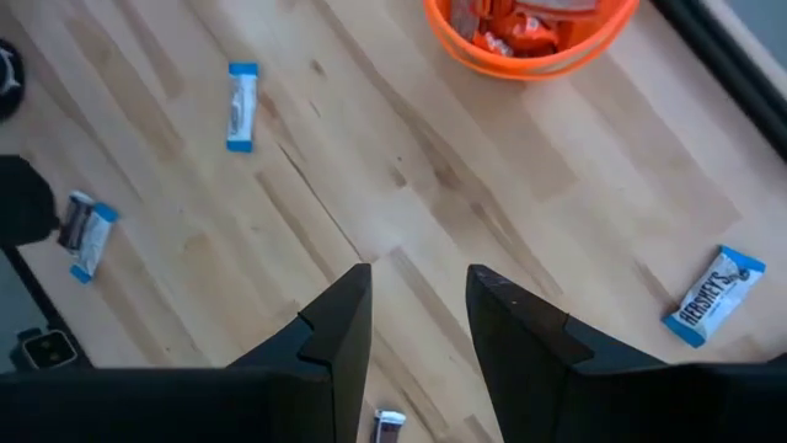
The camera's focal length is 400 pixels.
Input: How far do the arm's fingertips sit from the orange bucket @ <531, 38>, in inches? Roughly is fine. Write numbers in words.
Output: ten inches
